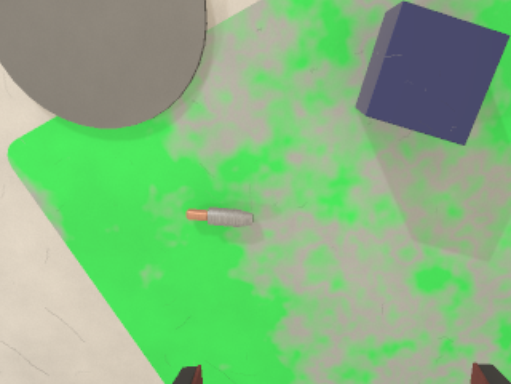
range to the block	17.7 centimetres.
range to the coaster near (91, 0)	20.4 centimetres.
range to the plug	23.3 centimetres.
